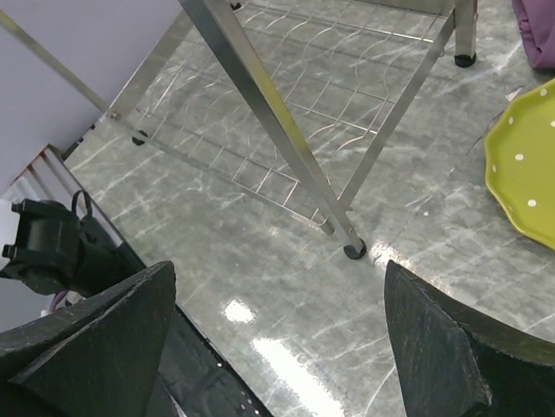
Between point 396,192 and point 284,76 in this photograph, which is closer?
point 396,192

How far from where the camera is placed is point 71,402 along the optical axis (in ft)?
0.270

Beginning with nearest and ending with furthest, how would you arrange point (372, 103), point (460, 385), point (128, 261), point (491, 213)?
1. point (460, 385)
2. point (491, 213)
3. point (372, 103)
4. point (128, 261)

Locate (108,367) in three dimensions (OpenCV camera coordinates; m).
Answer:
(-0.040, 0.038, 0.098)

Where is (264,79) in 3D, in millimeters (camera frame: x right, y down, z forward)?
(-7, -65, 214)

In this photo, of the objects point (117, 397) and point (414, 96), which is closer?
point (117, 397)

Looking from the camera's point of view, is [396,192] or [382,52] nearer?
[396,192]

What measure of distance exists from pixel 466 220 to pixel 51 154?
0.648m

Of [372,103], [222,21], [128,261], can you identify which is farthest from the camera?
[128,261]

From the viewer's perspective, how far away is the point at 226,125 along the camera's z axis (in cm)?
58.1

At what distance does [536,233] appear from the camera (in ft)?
1.191

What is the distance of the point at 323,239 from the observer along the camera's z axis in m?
0.457

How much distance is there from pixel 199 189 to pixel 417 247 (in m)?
0.288

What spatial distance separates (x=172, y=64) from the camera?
2.236 feet

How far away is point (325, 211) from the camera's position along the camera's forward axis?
0.348 meters

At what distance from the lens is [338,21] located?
58.1 centimetres

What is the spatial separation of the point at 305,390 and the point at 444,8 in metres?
0.456

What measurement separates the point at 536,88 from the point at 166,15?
0.588m

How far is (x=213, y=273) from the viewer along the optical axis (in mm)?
492

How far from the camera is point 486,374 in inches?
2.64

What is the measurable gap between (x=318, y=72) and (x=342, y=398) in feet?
1.314

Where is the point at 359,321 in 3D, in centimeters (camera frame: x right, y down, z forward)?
(8.1, 11.2, 40.5)

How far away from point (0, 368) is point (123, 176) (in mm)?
590
